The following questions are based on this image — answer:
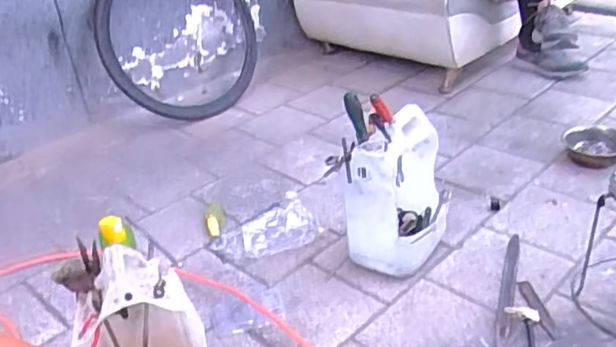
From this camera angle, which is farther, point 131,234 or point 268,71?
point 268,71

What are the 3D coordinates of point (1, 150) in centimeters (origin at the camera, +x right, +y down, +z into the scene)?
(-96.0, -7.1, 188.7)

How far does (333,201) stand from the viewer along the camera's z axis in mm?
1623

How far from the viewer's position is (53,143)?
1995mm

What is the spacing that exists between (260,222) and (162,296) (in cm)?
62.6

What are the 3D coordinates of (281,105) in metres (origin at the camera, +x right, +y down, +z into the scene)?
(-0.100, -0.254, 2.260)

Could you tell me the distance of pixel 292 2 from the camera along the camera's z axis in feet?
8.330

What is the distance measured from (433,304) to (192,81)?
147.1 centimetres

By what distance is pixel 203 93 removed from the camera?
7.841 ft

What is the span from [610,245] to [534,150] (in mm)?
458

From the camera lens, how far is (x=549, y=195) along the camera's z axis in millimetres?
1533

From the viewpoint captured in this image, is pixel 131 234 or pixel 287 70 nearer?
pixel 131 234

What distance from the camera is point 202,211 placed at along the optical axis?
163.7cm

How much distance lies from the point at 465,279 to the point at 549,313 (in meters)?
0.182

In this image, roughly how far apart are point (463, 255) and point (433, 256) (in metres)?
0.076

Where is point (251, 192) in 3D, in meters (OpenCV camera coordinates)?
(-0.162, 0.056, 1.724)

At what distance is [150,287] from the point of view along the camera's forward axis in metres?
0.984

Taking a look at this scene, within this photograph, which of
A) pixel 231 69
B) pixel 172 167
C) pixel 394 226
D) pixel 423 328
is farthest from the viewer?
pixel 231 69

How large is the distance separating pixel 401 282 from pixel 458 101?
962 millimetres

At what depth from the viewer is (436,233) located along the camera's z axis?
4.523 ft

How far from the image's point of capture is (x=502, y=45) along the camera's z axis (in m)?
2.340

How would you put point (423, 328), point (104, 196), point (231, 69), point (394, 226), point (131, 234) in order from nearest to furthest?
point (131, 234) < point (423, 328) < point (394, 226) < point (104, 196) < point (231, 69)

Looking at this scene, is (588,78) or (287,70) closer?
(588,78)
